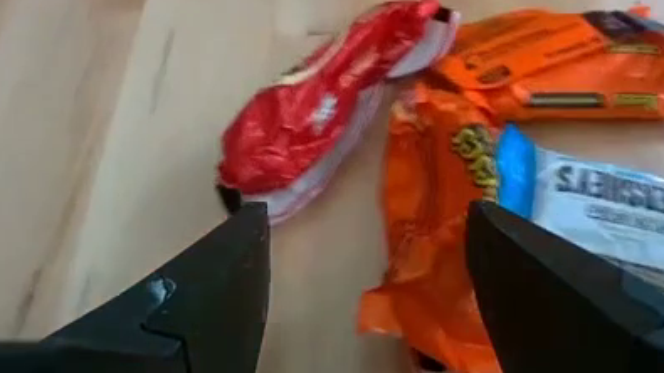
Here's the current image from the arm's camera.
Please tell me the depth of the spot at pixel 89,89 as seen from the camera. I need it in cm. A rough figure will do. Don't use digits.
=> sixteen centimetres
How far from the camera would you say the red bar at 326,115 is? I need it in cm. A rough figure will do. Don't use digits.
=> fourteen centimetres
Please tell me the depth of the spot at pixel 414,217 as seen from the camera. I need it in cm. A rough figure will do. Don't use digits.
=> twelve centimetres
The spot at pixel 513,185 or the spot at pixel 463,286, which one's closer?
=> the spot at pixel 463,286
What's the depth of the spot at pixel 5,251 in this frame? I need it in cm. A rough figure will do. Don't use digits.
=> thirteen centimetres
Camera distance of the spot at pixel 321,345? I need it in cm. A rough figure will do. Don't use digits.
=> twelve centimetres
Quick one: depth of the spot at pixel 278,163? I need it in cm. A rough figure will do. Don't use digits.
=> thirteen centimetres
